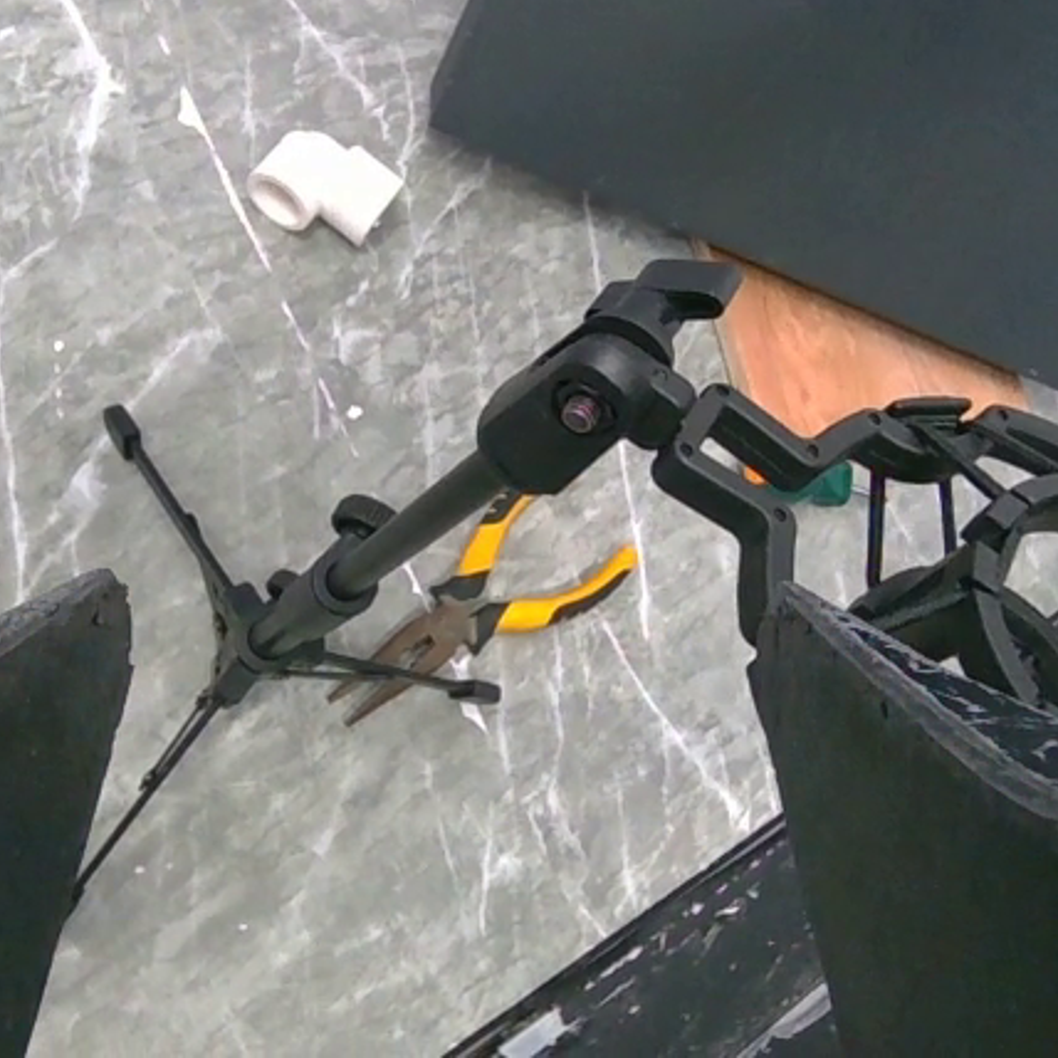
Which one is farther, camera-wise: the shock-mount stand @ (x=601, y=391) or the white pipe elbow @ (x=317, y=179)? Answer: white pipe elbow
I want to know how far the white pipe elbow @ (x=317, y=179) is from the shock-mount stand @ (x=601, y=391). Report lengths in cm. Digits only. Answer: 34.7
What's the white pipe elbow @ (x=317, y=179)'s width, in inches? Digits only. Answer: 2.2
